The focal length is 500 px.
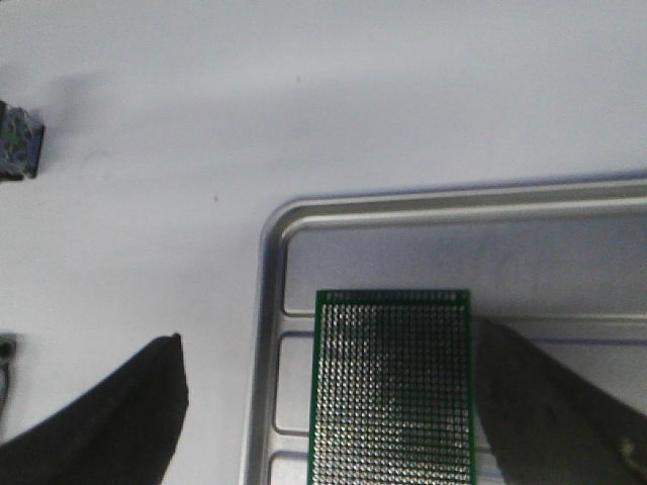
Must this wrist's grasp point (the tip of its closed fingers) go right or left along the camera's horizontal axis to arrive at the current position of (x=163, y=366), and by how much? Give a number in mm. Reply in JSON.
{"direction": "left", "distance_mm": 35}

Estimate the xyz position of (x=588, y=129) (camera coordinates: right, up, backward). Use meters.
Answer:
(0.104, 0.039, -0.195)

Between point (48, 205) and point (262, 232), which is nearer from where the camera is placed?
point (262, 232)

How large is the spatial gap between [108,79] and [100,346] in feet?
0.485

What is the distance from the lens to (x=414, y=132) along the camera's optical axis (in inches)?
8.52

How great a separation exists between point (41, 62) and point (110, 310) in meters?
0.169

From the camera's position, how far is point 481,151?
0.673 feet

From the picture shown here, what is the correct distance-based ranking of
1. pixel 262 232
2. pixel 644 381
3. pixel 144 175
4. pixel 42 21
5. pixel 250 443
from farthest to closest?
pixel 42 21, pixel 144 175, pixel 262 232, pixel 250 443, pixel 644 381

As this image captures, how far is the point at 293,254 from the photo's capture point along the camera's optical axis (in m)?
0.214

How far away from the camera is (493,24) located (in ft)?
0.721

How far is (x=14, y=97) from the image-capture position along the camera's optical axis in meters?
0.301

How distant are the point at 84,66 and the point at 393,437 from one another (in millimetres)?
260

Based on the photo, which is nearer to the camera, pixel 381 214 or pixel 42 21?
pixel 381 214

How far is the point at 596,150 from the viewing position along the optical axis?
0.629 feet

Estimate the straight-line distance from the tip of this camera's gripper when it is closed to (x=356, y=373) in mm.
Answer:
79

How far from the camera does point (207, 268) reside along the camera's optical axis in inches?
8.97

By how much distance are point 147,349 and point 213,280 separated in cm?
12.1

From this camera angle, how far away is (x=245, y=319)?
0.216 m

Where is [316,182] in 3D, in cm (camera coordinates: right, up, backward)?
(-0.2, 2.2, -22.4)

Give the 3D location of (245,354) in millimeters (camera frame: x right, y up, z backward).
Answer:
(-32, -52, -211)

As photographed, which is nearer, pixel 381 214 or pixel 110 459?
pixel 110 459

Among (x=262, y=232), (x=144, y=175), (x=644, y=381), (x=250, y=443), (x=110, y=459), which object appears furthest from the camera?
(x=144, y=175)

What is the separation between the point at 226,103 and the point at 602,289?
0.185m

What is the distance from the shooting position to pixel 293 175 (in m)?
0.229

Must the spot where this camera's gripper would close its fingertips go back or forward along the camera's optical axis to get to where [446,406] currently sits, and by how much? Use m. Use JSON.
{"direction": "forward", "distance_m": 0.062}

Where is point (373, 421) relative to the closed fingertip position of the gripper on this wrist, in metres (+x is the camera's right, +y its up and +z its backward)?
(0.017, -0.039, -0.069)

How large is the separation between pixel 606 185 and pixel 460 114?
0.063 metres
